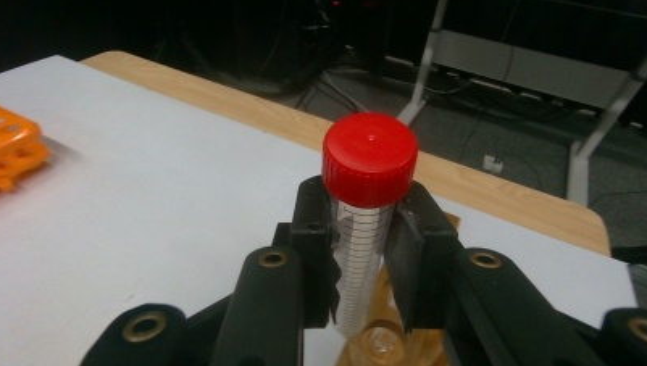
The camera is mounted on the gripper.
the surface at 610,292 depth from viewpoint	0.30 m
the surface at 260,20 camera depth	1.45 m
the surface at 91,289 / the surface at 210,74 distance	1.47 m
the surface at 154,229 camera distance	0.32 m
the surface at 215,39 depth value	1.51 m
